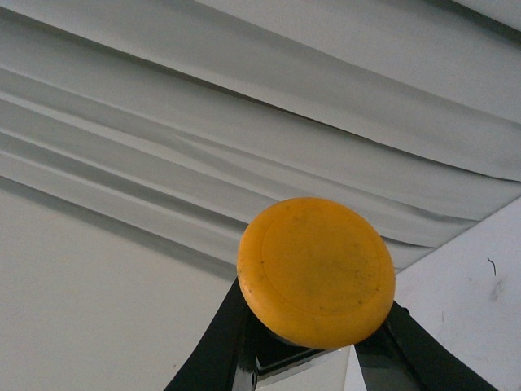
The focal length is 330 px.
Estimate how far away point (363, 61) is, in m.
0.322
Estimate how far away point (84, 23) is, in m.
0.376
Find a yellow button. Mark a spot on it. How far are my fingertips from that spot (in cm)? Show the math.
Where the fingertips would meet: pixel (286, 272), depth ≈ 10.0 cm
Yellow button: pixel (315, 270), depth ≈ 7.0 cm
Ahead = object depth - fingertip depth = 7.0 - 10.0 = -3.0 cm
Right of the fingertips ≈ 0.4 cm
Down from the fingertips ≈ -0.7 cm
Distance = √(ahead² + right² + down²) = √((-3.0)² + 0.4² + (-0.7)²) = 3.1 cm
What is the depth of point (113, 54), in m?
0.417
